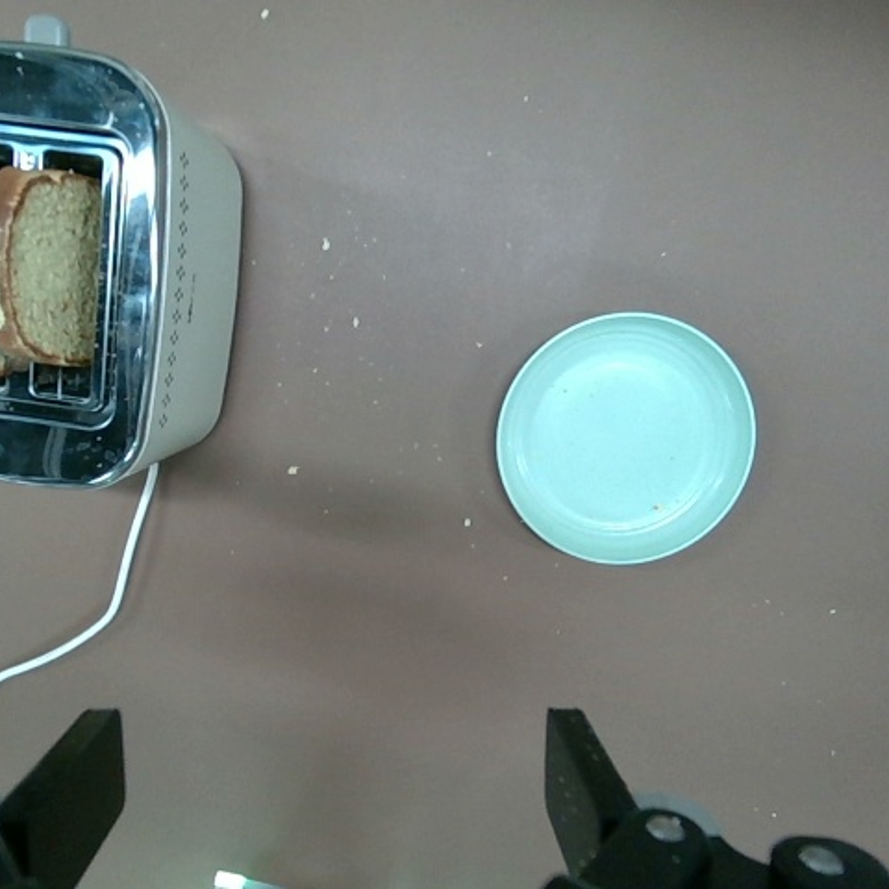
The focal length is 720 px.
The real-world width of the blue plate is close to 198 mm.
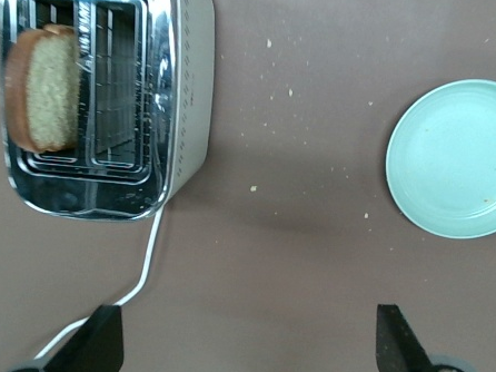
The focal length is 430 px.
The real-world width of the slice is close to 58 mm.
